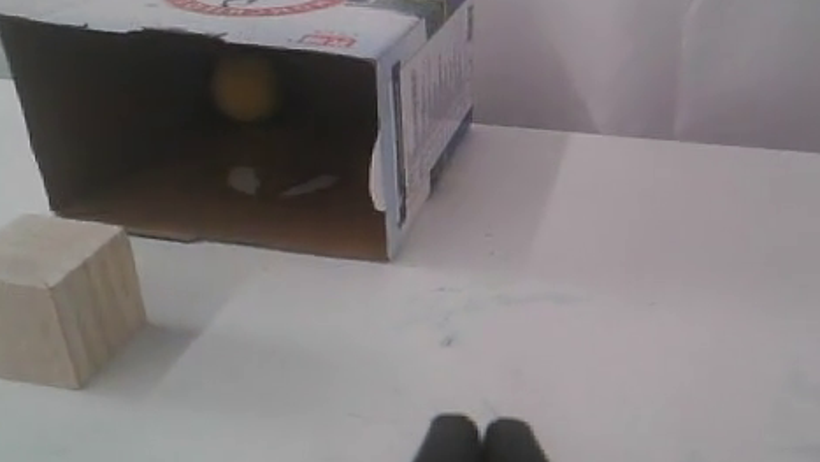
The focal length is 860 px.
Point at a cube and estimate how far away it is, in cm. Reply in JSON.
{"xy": [44, 297], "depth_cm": 40.6}
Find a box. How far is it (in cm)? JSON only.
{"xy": [234, 97], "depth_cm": 70.1}
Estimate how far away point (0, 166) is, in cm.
66.2
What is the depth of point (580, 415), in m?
0.418
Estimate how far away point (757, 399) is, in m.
0.428
